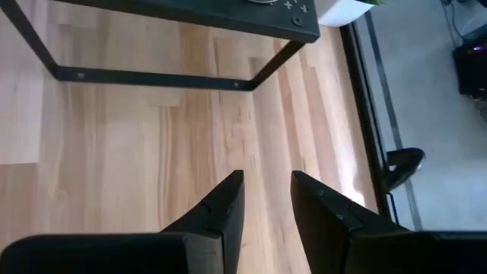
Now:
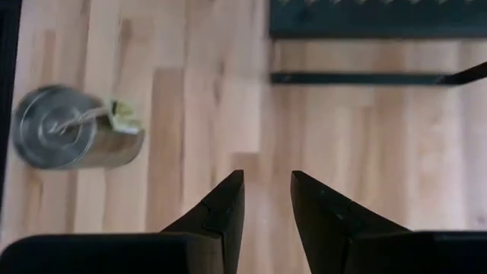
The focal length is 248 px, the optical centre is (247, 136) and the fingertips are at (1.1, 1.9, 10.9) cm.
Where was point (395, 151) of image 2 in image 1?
[204, 148]
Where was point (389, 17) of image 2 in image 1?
out of view
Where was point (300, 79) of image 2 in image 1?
[98, 78]
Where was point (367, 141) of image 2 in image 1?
[175, 141]
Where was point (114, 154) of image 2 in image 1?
out of view
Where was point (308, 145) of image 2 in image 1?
[108, 149]
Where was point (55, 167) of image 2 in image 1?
out of view
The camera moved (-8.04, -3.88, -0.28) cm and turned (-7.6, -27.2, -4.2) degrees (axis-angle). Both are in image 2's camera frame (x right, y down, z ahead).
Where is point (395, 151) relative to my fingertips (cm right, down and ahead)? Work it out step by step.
Match in image 1: (204, 148)
Lens distortion: small
Corrected for the turn = (204, 148) rotated by (7.6, 27.2, 4.2) degrees = (325, 115)
Parallax in x = 325 - 395 = -70 px
Pixels from centre = 325 - 247 = 78 px
Depth = (focal length * move right - pixels from centre * move ahead) / parallax = (248 * (-8.04) - 78 * (-0.28)) / (-70) = (-1993.92 - (-21.84)) / (-70) = -1972.08 / (-70) = 28.2 cm
Right of the camera ≈ 17.0 cm
Down from the camera ≈ 1.6 cm
Offset = (right, down, depth) - fingertips = (17.0, 1.6, 28.2) - (1.1, 1.9, 10.9) = (15.9, -0.3, 17.3) cm
Would the fingertips close on that exact spot? no
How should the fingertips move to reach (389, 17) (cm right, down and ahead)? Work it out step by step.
Match in image 1: out of view, so can't triangulate
Depth ≈ 15.1 cm
Right of the camera ≈ 8.8 cm
Down from the camera ≈ -7.3 cm
Offset = (right, down, depth) - fingertips = (8.8, -7.3, 15.1) - (1.1, 1.9, 10.9) = (7.7, -9.2, 4.2) cm
Would the fingertips close on that exact spot? no
